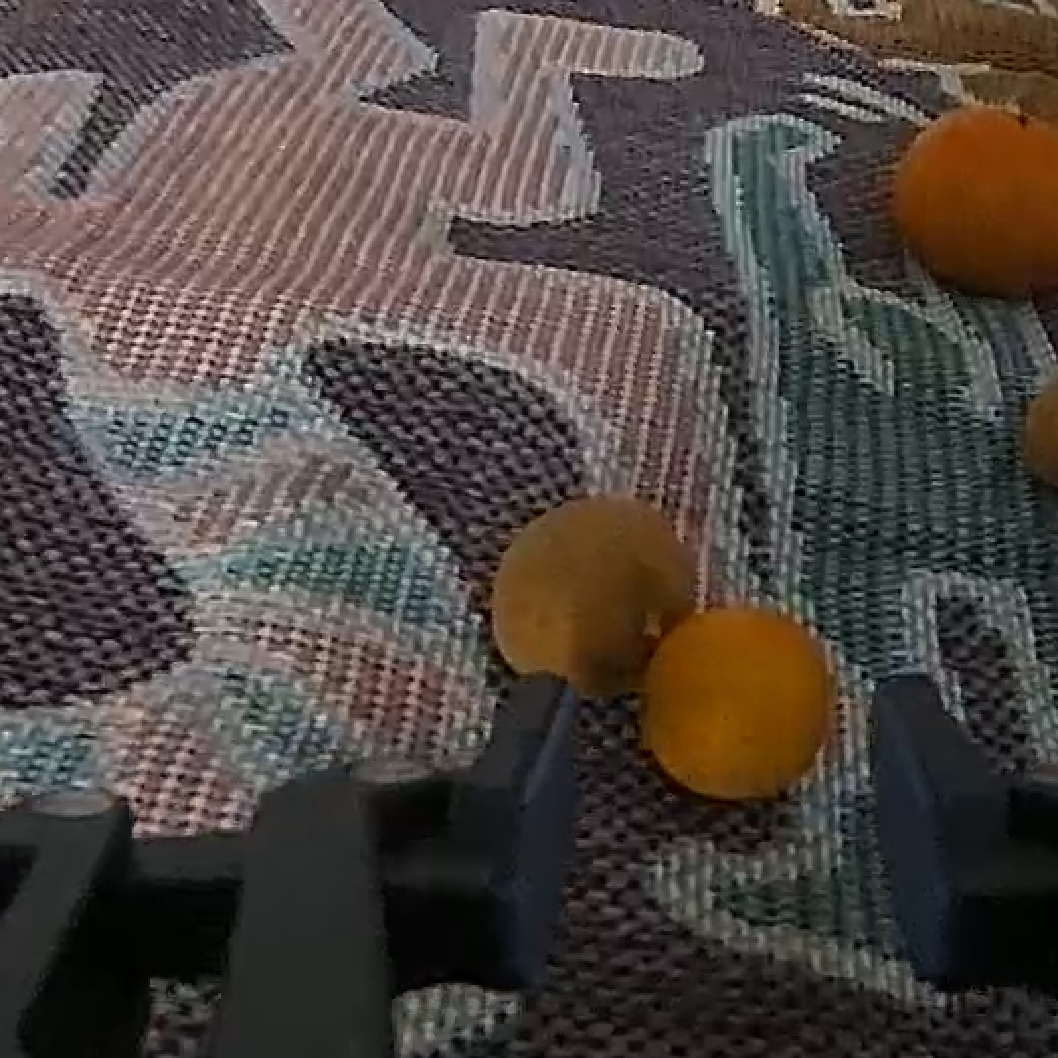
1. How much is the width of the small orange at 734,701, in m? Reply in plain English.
The real width of the small orange at 734,701 is roughly 0.025 m.
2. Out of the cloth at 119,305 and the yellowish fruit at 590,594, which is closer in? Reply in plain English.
Between the cloth at 119,305 and the yellowish fruit at 590,594, the one more in the foreground is the yellowish fruit.
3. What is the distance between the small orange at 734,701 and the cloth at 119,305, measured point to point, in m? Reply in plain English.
The distance from the small orange at 734,701 to the cloth at 119,305 is 0.129 m.
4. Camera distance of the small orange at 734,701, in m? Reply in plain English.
In camera coordinates, the small orange at 734,701 has a depth of 0.177 m.
